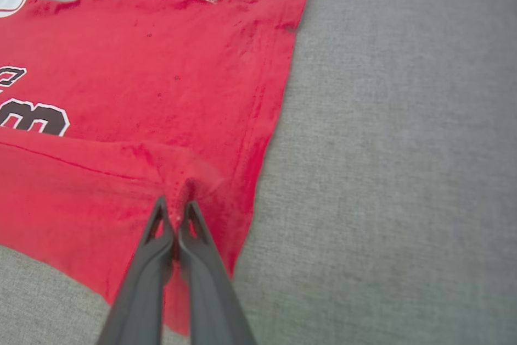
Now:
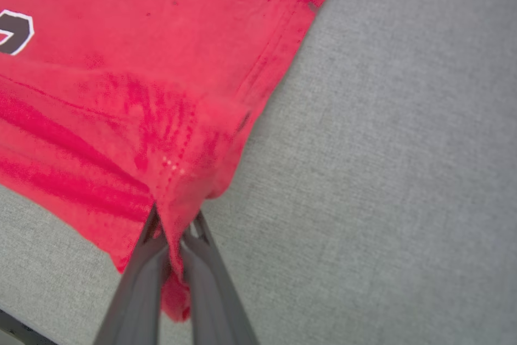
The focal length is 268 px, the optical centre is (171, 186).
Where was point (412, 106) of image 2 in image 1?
[442, 177]
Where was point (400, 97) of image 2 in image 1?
[424, 170]
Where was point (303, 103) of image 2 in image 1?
[312, 196]
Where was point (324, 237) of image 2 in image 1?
out of view
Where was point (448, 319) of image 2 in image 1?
out of view
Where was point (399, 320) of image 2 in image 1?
out of view
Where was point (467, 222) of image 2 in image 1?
out of view
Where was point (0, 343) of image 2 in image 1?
out of view
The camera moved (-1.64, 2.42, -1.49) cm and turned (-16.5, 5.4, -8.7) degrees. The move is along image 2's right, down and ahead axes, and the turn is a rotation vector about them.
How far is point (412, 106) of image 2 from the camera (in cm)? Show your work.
In image 1: (442, 177)
Lens distortion: too large to triangulate
Depth: about 15.3 cm
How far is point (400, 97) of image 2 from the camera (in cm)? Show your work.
In image 1: (424, 170)
Lens distortion: too large to triangulate
Depth: about 15.4 cm
